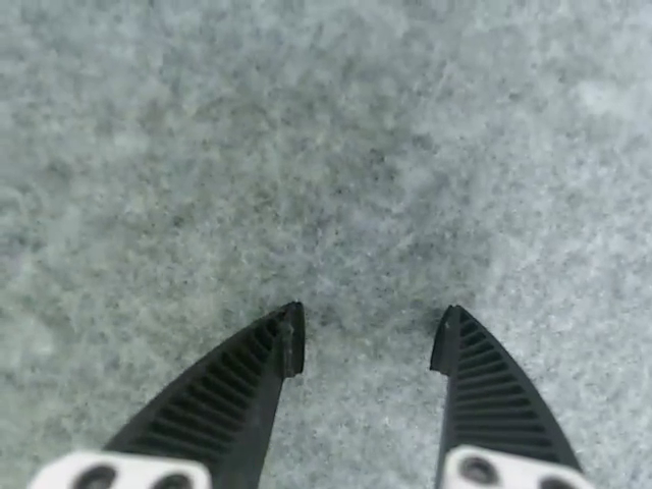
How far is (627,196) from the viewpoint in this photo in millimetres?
128

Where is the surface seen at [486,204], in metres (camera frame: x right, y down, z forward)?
(0.042, -0.011, 0.126)

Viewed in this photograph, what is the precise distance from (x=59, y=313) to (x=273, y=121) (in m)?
0.077

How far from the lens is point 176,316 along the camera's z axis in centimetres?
12.6

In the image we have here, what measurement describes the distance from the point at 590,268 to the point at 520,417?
6.2cm

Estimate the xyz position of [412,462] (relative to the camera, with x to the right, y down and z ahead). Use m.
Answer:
(0.022, 0.063, 0.134)

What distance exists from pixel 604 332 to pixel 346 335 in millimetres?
74

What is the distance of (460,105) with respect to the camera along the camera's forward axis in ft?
0.403

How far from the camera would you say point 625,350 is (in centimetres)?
13.3

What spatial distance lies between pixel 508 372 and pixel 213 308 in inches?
3.00

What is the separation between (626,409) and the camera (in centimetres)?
13.6

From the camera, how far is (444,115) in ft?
0.403

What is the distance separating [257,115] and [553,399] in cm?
11.6

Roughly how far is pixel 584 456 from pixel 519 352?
39 mm

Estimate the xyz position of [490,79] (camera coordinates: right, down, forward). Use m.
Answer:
(0.041, -0.044, 0.122)

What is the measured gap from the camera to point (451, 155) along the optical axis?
12.4cm

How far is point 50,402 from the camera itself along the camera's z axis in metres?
0.127

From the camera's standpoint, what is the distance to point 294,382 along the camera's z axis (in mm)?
130
